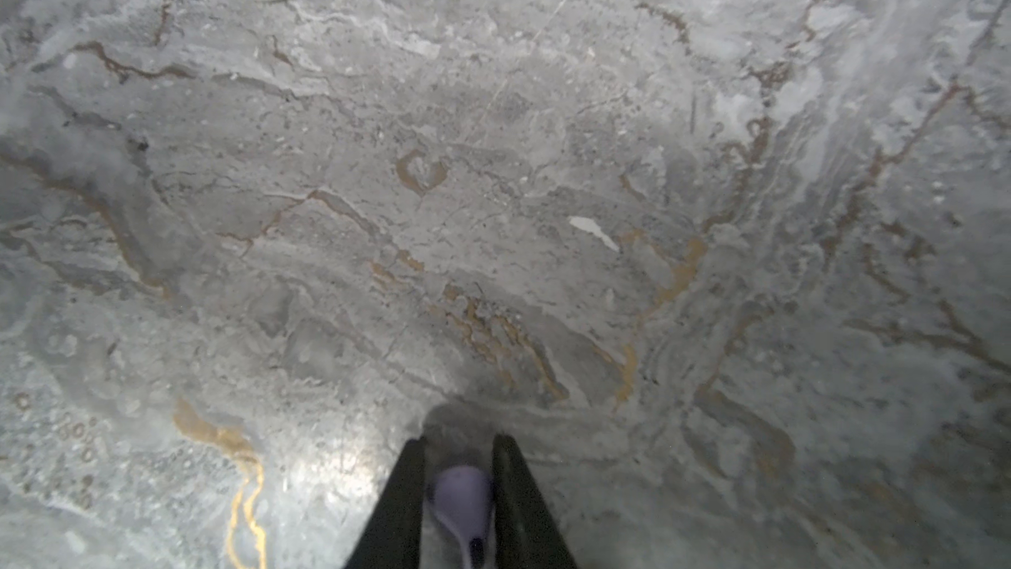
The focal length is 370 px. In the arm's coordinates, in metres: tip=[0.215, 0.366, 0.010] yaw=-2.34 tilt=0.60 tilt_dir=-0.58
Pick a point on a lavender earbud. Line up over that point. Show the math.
Lavender earbud: at (461, 498)
Where the gripper would land: (456, 452)
Gap right in the image ~ 0.002 m
Gap up in the image ~ -0.008 m
Image right, in the arm's axes = (cos(yaw), sin(yaw)) = (cos(-2.34), sin(-2.34)) = (-0.696, -0.718)
Image up, in the arm's axes = (-sin(yaw), cos(yaw)) = (0.718, -0.696)
Move = gap right * image right + gap up * image up = 0.002 * (-0.696, -0.718) + (-0.008) * (0.718, -0.696) = (-0.007, 0.004) m
Target = tip + move = (0.215, 0.366) + (-0.007, 0.004) = (0.208, 0.370) m
Length of the move = sqrt((-0.007)**2 + 0.004**2) = 0.008 m
Lined up before the move (within 0.02 m)? 0.008 < 0.02, so yes
